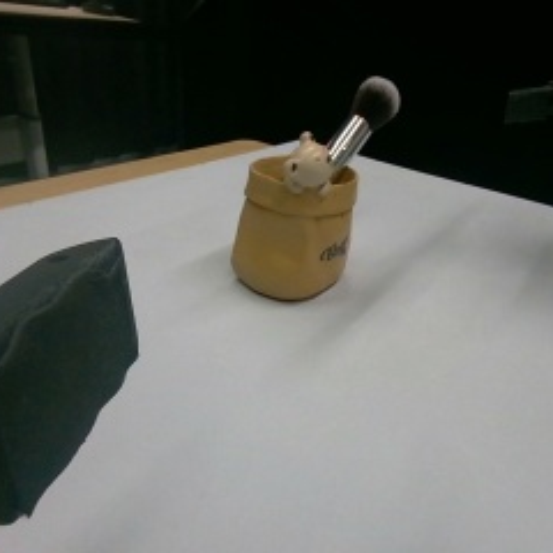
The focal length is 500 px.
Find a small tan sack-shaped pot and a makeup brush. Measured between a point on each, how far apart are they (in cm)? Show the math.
Small tan sack-shaped pot: at (296, 236), depth ~ 31.1 cm
Makeup brush: at (365, 111), depth ~ 31.3 cm
Gap across the image ~ 8.9 cm
Depth gap = 31.3 - 31.1 = 0.2 cm
Distance = sqrt(gap across the image**2 + depth gap**2) = sqrt(8.9**2 + 0.2**2) = 8.9 cm
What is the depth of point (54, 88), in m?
2.138
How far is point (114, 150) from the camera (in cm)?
250.0
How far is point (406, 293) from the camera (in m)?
0.366
